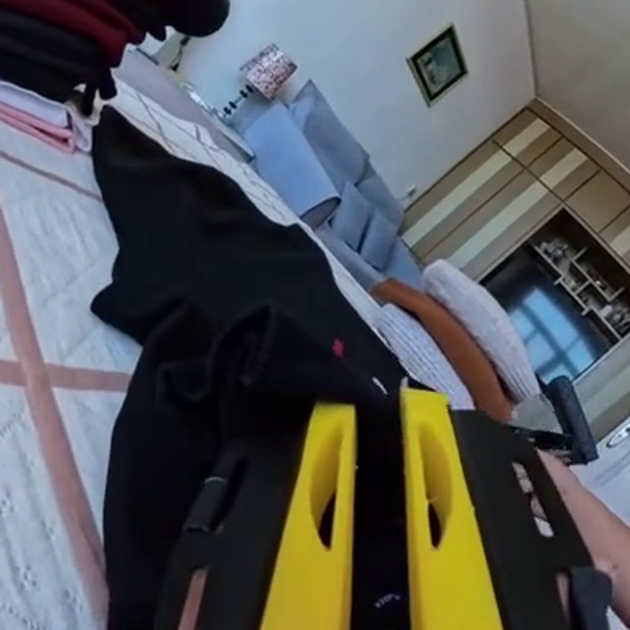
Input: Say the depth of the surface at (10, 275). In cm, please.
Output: 19.5 cm.
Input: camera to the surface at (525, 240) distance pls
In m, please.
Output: 3.925 m.
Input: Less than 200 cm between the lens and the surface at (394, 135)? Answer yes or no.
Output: No.
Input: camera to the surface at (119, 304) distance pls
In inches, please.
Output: 9.1 in.
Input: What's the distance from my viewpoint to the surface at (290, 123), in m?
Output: 2.429 m.
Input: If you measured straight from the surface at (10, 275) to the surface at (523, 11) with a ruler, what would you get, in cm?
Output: 425.9 cm.
